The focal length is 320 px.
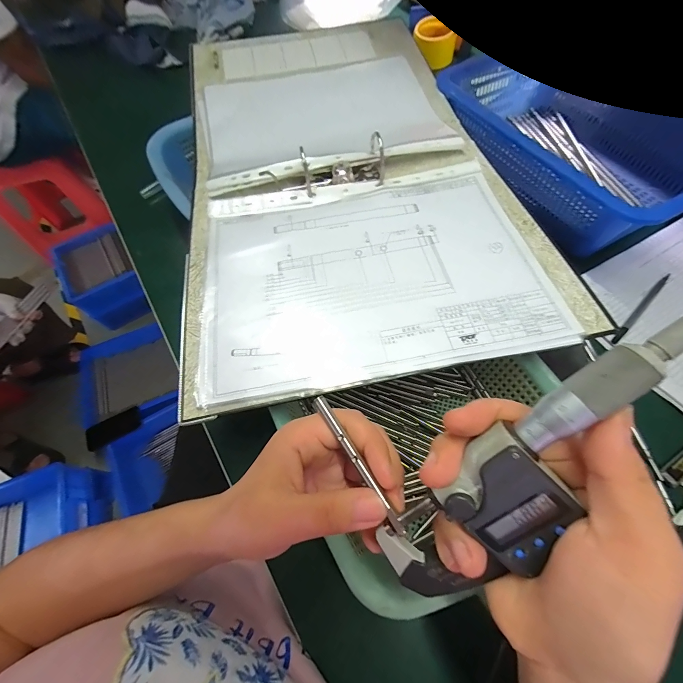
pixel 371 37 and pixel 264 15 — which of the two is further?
pixel 264 15

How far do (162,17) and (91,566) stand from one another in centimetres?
103.4

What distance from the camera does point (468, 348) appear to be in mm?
254

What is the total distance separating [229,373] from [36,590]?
0.168 metres

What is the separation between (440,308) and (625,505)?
18.3 cm

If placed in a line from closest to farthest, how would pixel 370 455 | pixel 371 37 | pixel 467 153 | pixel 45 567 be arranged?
pixel 370 455 < pixel 45 567 < pixel 467 153 < pixel 371 37

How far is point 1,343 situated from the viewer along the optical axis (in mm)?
708

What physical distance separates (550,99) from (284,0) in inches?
25.40

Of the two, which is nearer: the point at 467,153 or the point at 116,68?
the point at 467,153

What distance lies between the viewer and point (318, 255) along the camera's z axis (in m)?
0.314

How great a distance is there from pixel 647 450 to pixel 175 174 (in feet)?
2.066

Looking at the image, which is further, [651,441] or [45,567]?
[651,441]

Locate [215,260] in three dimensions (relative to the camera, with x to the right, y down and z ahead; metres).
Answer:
(-0.123, -0.079, 0.315)

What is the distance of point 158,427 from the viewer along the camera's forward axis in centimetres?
97.7

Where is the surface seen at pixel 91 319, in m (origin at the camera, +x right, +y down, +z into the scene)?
(-0.838, -0.074, 1.078)

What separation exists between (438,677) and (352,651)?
6.9cm

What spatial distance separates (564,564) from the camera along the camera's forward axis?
0.122m

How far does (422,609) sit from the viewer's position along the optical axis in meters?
0.202

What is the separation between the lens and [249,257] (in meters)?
0.313

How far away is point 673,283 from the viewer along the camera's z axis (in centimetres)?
39.2

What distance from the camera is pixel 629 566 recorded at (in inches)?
4.28

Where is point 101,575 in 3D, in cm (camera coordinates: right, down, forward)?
(-14.6, 14.1, 19.5)

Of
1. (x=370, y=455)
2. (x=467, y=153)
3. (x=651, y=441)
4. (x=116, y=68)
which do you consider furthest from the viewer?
(x=116, y=68)
